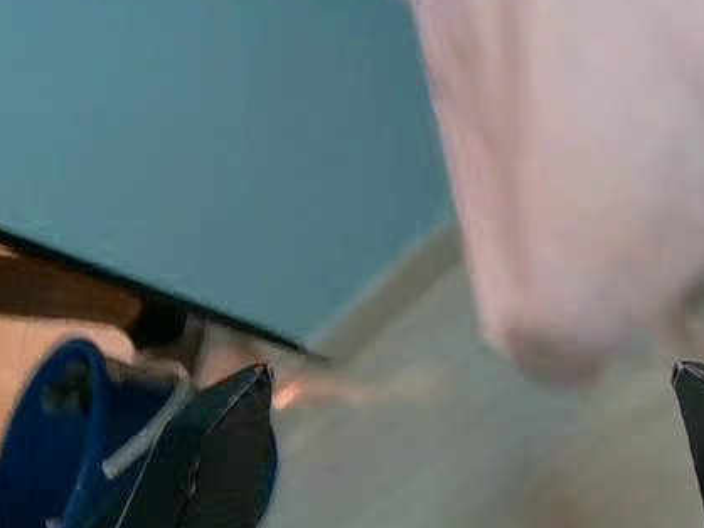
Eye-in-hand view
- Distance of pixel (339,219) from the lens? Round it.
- 0.80 metres
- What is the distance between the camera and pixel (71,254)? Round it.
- 0.76 metres
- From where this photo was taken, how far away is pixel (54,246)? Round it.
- 0.74 metres
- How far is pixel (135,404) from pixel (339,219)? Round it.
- 0.35 metres
